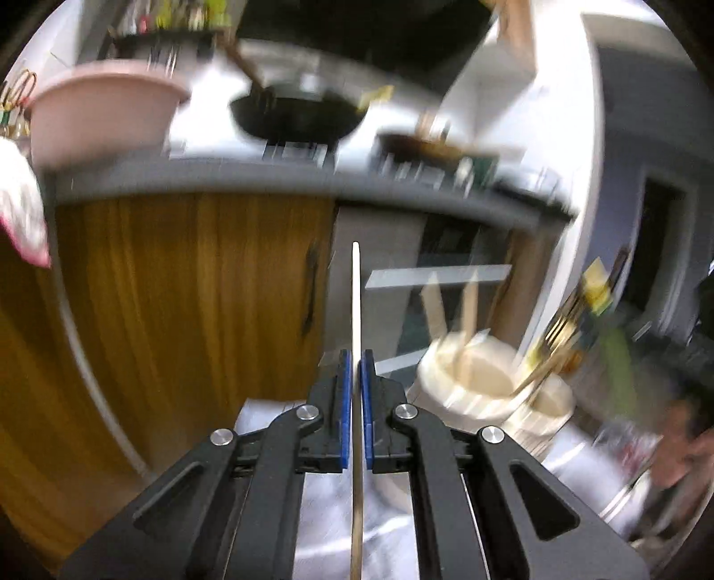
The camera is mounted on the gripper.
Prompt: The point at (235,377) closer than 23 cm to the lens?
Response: Nope.

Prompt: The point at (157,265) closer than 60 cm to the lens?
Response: Yep.

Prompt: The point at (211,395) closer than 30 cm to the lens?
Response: Nope.

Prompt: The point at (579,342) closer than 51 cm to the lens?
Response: Nope.

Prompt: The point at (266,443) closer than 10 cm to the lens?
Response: Yep.

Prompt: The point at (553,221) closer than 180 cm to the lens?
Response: Yep.

